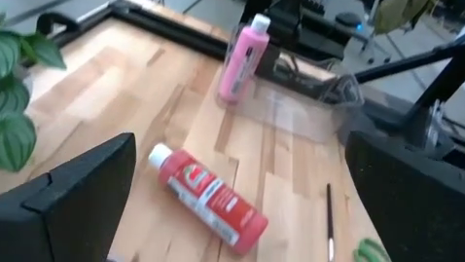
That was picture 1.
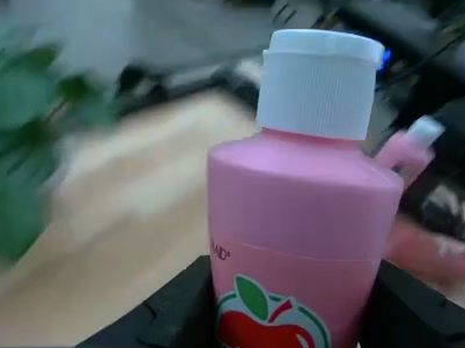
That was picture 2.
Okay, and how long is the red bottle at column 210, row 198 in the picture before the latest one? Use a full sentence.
Along its longest axis, the red bottle at column 210, row 198 in the picture before the latest one measures 16.3 cm.

